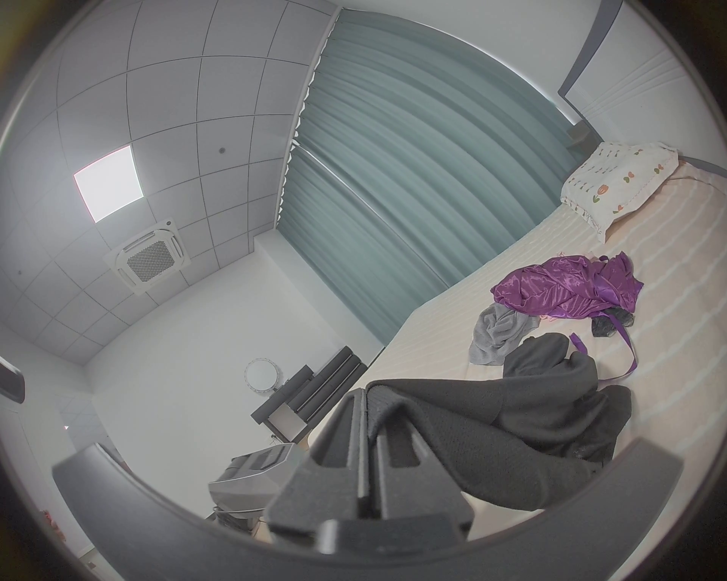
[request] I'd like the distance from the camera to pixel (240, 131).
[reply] 1.46 meters
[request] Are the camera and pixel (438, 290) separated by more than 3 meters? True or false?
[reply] False
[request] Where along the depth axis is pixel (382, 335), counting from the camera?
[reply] 3.00 meters
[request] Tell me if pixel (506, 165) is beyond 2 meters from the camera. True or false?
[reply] False
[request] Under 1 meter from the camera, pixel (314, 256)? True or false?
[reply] False
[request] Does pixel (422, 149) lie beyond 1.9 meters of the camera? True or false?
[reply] False
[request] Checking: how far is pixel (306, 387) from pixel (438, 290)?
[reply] 2.04 meters
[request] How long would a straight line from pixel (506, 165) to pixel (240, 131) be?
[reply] 2.43 meters
